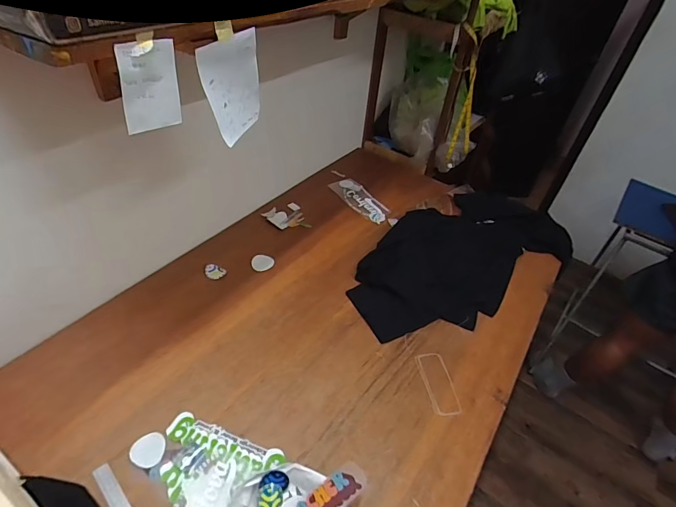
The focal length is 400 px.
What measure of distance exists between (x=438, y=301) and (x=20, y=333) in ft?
3.249

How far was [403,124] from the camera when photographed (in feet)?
5.305

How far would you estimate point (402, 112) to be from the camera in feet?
5.300

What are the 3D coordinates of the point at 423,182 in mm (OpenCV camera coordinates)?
(331, -276, 1550)

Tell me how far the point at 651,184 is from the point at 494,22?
1.036 m

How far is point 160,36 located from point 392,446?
790 millimetres

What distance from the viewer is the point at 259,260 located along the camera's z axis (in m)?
1.128

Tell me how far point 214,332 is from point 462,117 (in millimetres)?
1135

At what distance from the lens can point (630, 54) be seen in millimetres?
1872

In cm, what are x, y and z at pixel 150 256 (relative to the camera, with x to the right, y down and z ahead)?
(-51.3, 0.8, 108.9)

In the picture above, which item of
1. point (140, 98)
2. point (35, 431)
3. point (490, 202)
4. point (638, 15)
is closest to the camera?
point (140, 98)

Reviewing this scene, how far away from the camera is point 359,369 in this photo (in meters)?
0.914

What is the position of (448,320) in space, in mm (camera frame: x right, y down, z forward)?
(291, 177, 1054)

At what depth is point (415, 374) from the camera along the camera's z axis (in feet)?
3.033

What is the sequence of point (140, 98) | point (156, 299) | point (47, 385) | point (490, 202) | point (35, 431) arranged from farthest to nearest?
point (490, 202) > point (156, 299) > point (47, 385) > point (35, 431) > point (140, 98)

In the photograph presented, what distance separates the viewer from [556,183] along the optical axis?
239.5 centimetres

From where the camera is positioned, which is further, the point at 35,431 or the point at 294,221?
the point at 294,221

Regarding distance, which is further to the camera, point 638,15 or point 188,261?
point 638,15

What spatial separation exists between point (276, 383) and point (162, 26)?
0.687m

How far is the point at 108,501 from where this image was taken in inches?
26.49

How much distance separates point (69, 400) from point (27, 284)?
281mm

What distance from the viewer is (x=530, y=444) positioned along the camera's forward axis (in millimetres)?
1657

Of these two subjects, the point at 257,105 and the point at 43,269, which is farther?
the point at 43,269
